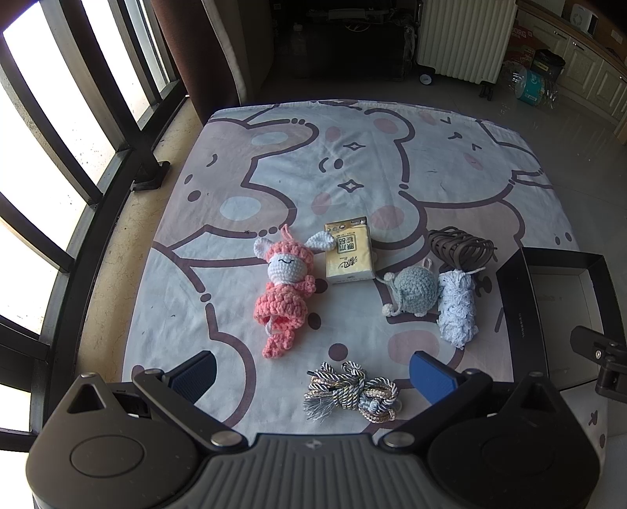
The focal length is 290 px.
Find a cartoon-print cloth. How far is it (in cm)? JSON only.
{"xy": [310, 165], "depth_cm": 44.5}
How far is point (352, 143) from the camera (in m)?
0.47
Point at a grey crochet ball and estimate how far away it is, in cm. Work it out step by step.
Position in the image: (414, 285)
Edge pixels: (409, 266), (409, 312)
Size in pixels = 312 - 266 = 46 px
True size ≈ 5.0 cm
Distance from the camera = focal length * true size / size in pixels = 290 * 5.0 / 46 = 31.5 cm
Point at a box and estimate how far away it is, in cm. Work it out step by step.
Position in the image: (349, 262)
Edge pixels: (326, 252), (370, 247)
Size in pixels = sqrt((370 - 326)^2 + (252 - 247)^2) = 44 px
True size ≈ 5.3 cm
Distance from the camera = focal length * true size / size in pixels = 290 * 5.3 / 44 = 34.9 cm
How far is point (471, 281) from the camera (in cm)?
29.8
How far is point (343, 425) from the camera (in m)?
0.29
